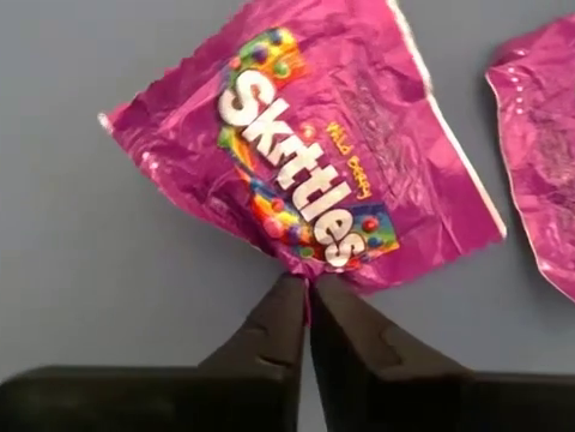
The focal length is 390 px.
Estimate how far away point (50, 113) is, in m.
0.09
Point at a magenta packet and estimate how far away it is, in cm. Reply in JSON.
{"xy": [286, 136], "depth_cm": 8.6}
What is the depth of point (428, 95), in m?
0.09
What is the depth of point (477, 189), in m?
0.09
